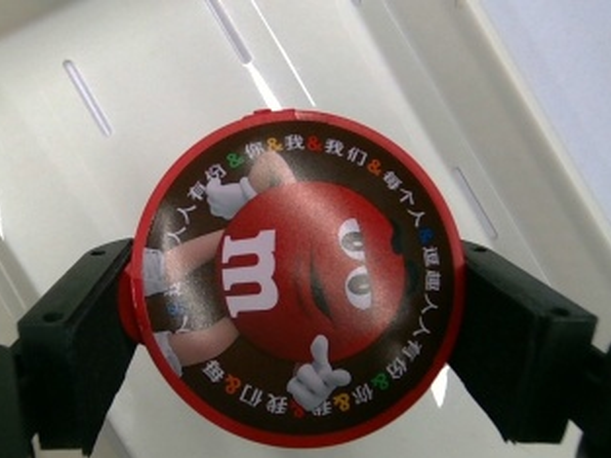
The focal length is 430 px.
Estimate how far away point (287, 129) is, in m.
0.081
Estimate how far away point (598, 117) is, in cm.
19.6
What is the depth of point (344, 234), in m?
0.081
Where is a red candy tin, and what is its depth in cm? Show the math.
Position in the image: (293, 279)
Opposite edges: (131, 278), (463, 278)
Size in the image = 463 - 131 = 332 px
Actual size ≈ 6.3 cm
Depth = focal length * actual size / size in the image = 430 * 6.3 / 332 = 8.2 cm
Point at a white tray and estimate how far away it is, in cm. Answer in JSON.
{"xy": [127, 108], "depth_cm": 17.3}
